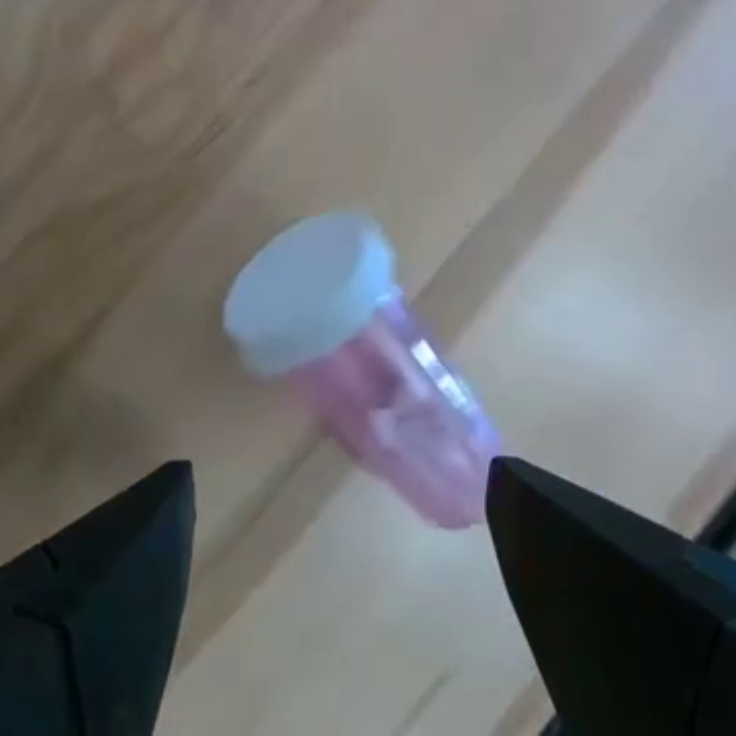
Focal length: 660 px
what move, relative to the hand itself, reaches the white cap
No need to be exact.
1 cm to the left, 3 cm up, 1 cm forward.
